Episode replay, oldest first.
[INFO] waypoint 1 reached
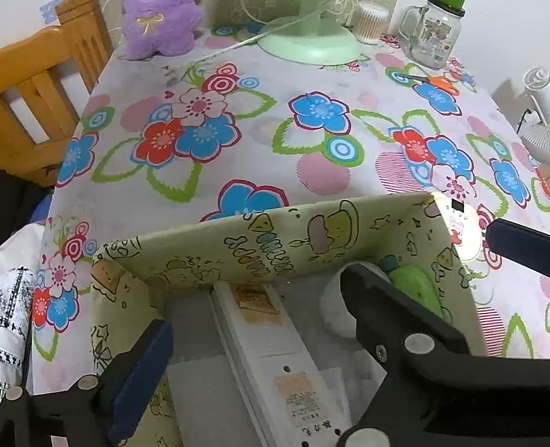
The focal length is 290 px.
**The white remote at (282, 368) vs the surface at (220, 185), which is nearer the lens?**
white remote at (282, 368)

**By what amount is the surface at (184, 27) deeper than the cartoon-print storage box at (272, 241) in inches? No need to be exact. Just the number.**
8

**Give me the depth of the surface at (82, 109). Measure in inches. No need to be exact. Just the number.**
20

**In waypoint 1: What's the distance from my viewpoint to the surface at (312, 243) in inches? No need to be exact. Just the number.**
7

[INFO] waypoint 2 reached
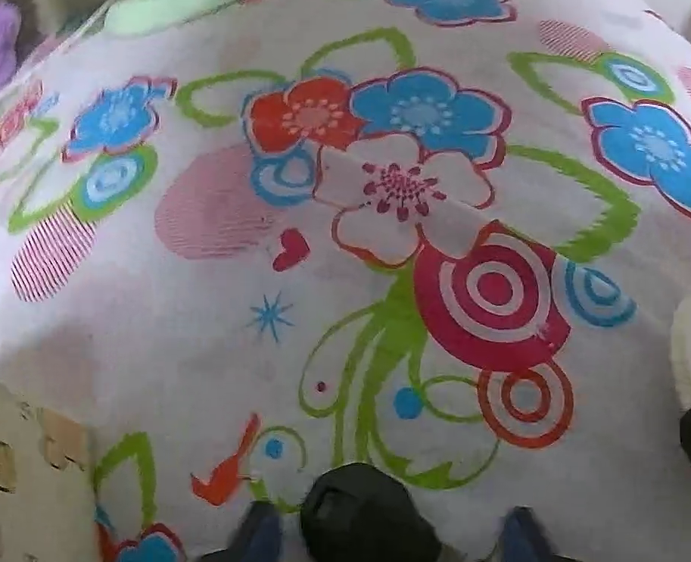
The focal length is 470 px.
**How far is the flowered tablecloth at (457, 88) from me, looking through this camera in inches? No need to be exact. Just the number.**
8

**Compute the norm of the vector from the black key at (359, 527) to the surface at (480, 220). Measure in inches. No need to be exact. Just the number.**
4

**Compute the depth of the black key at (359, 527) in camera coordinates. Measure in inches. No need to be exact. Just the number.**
4

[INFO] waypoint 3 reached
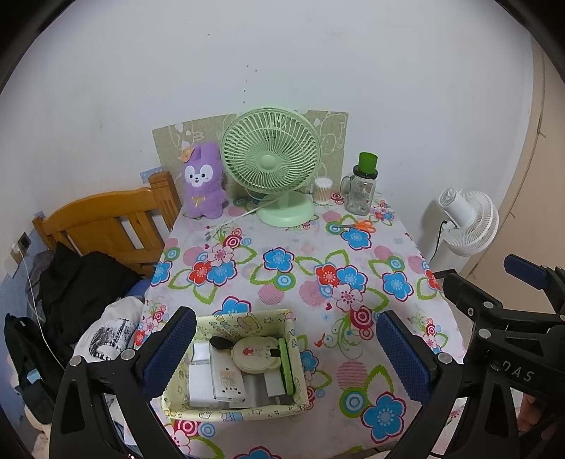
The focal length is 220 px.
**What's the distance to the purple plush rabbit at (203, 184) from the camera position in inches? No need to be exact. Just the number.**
22

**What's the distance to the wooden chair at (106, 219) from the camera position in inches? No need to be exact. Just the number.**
25

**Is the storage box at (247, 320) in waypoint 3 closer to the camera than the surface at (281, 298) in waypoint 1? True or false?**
false

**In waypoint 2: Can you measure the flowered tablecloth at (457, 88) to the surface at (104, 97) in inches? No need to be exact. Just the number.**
9

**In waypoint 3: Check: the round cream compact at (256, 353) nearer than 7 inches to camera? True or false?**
false

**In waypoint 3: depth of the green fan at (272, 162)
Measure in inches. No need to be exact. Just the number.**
17

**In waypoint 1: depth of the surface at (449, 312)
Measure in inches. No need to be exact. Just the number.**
5

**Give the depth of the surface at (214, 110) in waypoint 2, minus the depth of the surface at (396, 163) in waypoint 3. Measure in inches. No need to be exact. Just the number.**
-17

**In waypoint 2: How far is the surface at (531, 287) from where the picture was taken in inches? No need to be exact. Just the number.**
6

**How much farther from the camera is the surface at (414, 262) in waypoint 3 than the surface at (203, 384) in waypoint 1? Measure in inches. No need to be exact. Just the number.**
13

